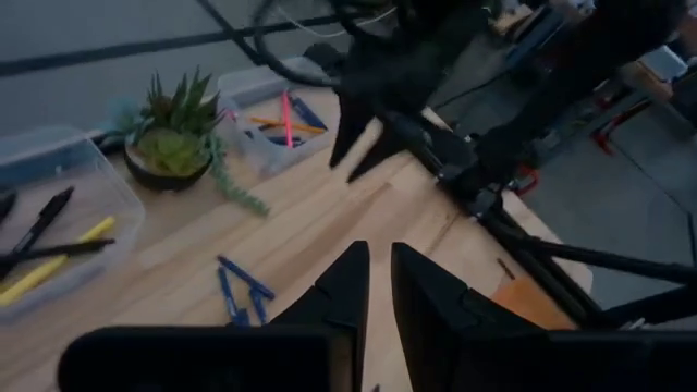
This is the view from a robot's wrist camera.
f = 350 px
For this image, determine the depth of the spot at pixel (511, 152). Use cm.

60.6

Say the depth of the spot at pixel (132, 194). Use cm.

40.5

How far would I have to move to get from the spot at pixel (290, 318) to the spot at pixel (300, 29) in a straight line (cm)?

267.2

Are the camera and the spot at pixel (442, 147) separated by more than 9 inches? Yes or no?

yes

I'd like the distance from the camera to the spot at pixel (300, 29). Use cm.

242.8

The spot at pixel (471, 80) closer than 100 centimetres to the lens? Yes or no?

no

